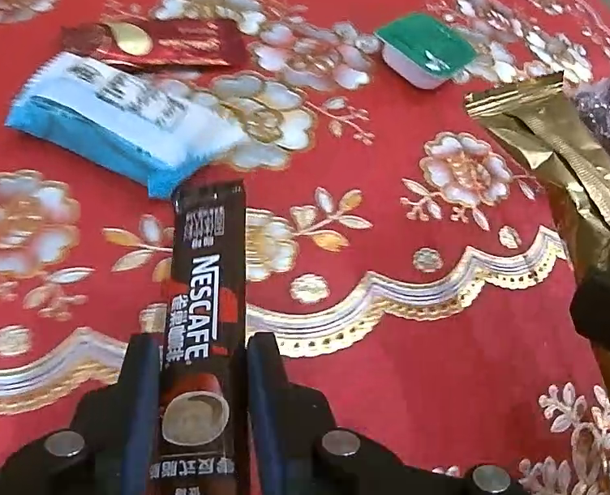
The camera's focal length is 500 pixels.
- greater camera distance (the spot at pixel (291, 85), the spot at pixel (556, 376)): spot at pixel (291, 85)
- range the spot at pixel (459, 315) to the spot at pixel (556, 376) (meters): 0.054
- depth of the spot at pixel (459, 315) (meters): 0.187
- closer one (the spot at pixel (129, 467), the spot at pixel (21, 236)): spot at pixel (129, 467)
- depth reading for the spot at pixel (418, 57) (meters): 0.232
- the spot at pixel (463, 342) depth (from camera) (meters): 0.182
- est. distance the spot at pixel (463, 342) to the spot at pixel (291, 85) (meters): 0.136
